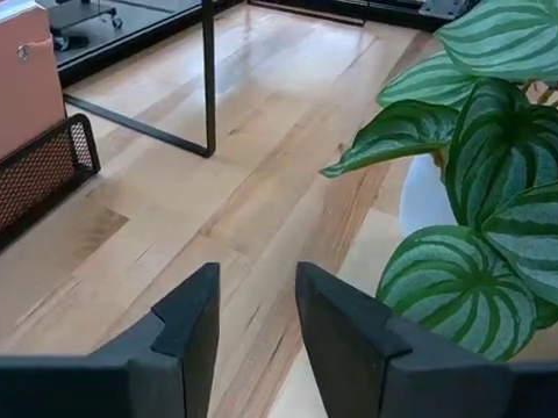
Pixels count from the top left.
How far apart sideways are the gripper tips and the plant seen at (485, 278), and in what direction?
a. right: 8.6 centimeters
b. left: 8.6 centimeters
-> a
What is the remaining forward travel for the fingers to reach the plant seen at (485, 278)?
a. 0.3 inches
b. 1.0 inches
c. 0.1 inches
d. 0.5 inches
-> b
